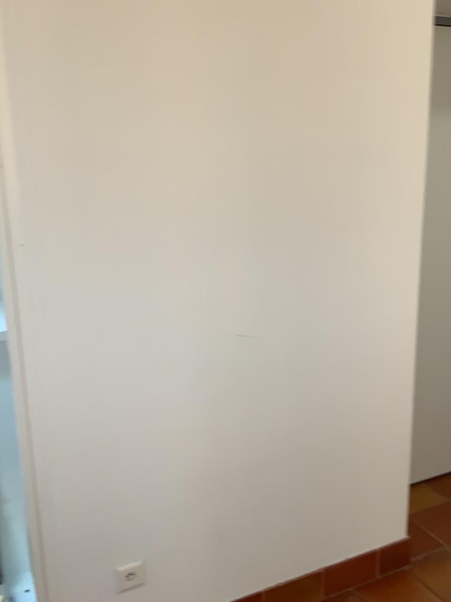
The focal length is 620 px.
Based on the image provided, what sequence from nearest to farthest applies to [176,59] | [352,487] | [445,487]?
[176,59], [352,487], [445,487]

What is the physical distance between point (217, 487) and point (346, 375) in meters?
0.58

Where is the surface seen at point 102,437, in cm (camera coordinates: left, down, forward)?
(35, 39, 180)

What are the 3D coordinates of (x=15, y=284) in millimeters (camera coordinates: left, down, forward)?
(537, -41, 1595)

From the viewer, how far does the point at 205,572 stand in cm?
208

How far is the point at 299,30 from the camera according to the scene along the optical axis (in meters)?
1.80

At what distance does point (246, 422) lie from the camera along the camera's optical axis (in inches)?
79.3

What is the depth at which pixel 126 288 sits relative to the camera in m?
1.73

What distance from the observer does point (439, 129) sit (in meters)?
2.69

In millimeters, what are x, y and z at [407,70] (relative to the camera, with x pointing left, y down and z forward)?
(-592, -747, 1998)

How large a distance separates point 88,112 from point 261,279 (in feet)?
2.32

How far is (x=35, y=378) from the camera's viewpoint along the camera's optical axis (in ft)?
5.49

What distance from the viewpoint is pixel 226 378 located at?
194 centimetres

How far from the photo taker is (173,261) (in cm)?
178

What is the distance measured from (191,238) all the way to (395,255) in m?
0.78

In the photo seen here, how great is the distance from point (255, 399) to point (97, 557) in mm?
669

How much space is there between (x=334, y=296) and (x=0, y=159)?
1.12 meters

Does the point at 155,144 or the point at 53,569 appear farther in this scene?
the point at 53,569

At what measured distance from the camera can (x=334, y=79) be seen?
1.89 m

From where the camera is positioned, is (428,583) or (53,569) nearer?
(53,569)

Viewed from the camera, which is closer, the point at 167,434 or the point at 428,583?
the point at 167,434

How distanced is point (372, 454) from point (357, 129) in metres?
1.17

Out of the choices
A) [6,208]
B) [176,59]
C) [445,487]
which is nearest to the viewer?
[6,208]
